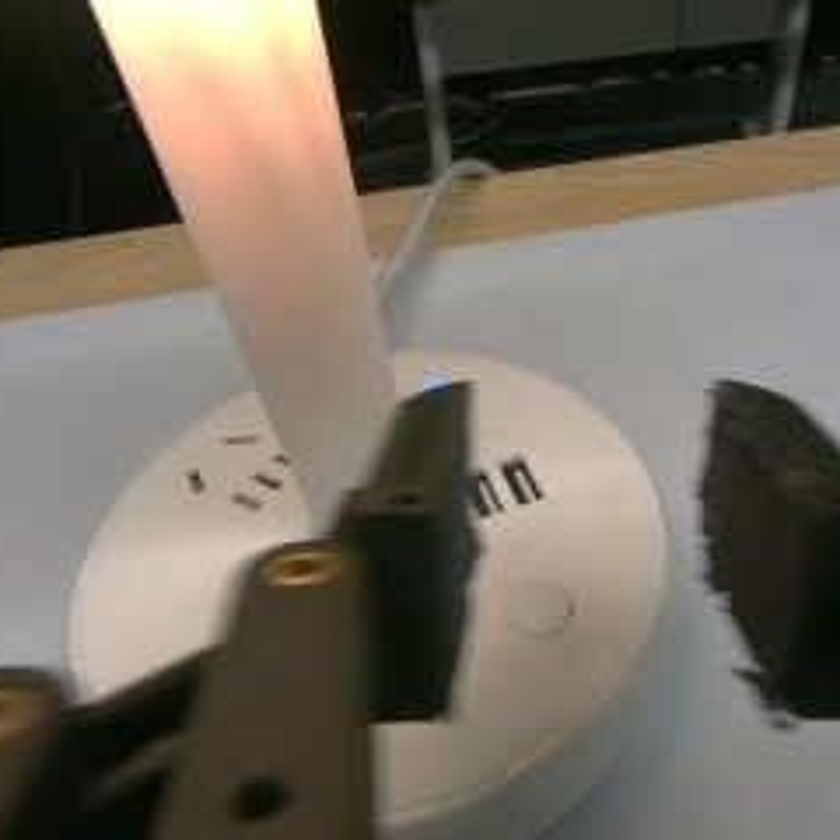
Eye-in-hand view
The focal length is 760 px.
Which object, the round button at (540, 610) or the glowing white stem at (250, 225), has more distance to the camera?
round button
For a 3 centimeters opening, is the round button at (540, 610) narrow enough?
Yes.
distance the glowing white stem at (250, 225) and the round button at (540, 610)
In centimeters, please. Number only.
8.1
